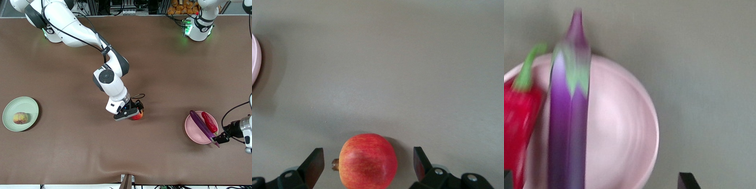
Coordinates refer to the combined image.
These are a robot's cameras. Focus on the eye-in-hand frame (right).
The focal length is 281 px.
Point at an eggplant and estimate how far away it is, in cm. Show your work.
Location: (567, 145)
Opposite edges: (550, 129), (586, 131)
Span in pixels = √((586 − 550)² + (131 − 129)²) = 36 px
Real span ≈ 3.4 cm
Distance = focal length × real span ÷ span in pixels = 281 × 3.4 ÷ 36 = 26.5 cm
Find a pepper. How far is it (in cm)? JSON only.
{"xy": [517, 123], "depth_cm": 26.8}
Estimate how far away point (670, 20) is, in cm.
30.9
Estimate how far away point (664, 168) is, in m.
0.355
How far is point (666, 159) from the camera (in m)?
0.352
